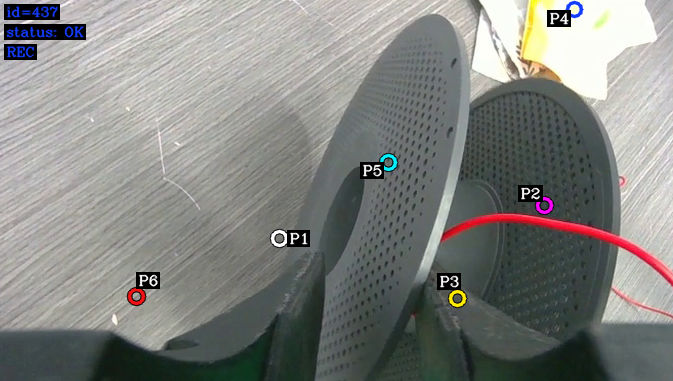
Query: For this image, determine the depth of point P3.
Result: 9.9cm
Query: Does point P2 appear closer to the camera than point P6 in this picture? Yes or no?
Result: Yes
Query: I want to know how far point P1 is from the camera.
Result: 30.1cm
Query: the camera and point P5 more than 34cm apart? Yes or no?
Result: No
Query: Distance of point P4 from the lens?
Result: 35.3cm
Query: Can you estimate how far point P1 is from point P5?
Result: 16.6cm
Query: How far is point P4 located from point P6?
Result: 38.9cm
